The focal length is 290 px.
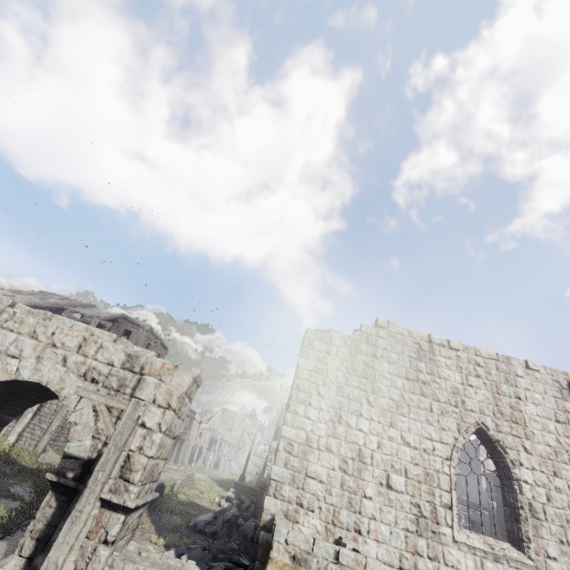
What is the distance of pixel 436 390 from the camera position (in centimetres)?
1006

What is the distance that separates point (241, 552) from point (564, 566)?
34.0 feet

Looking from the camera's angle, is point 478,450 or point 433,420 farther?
point 478,450

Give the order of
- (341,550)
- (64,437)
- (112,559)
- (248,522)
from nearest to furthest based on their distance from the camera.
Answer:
(341,550) < (112,559) < (248,522) < (64,437)

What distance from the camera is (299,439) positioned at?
28.1ft

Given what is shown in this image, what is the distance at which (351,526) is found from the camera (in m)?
7.88

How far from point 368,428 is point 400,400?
4.87 ft

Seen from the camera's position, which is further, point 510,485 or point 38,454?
point 38,454

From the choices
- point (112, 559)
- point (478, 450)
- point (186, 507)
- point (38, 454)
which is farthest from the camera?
point (478, 450)

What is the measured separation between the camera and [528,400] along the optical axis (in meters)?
10.1

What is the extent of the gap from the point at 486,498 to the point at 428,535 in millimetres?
37497

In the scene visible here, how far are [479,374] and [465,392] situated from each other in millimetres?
961

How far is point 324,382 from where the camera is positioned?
31.3 ft

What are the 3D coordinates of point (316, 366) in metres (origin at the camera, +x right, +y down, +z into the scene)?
(1.06, 2.75, 9.80)

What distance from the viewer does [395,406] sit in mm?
9672

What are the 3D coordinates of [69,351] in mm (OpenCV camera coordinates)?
(-6560, 2051, 8839)

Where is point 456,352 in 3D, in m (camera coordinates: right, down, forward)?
(6.36, 2.53, 10.90)

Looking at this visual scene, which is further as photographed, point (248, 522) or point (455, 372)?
point (248, 522)

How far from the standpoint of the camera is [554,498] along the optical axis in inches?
340

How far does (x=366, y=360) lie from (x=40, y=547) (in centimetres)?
982

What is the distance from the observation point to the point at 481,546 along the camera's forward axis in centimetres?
790

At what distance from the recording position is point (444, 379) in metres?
10.3

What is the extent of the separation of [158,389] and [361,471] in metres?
6.46
